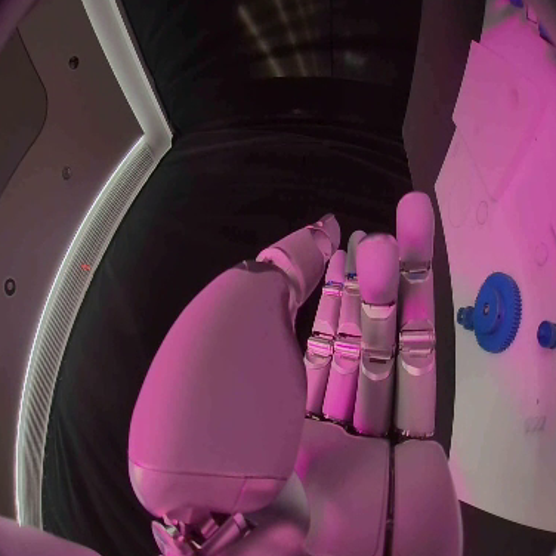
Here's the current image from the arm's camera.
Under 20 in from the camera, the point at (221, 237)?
No.
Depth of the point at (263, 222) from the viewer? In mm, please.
Somewhere near 859 mm.
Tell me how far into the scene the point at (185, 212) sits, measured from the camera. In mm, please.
About 994 mm from the camera.
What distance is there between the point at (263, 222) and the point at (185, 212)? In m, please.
About 0.458 m, straight-line.
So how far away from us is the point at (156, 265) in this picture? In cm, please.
It's roughly 89.4 cm from the lens.
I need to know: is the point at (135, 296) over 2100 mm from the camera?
No.
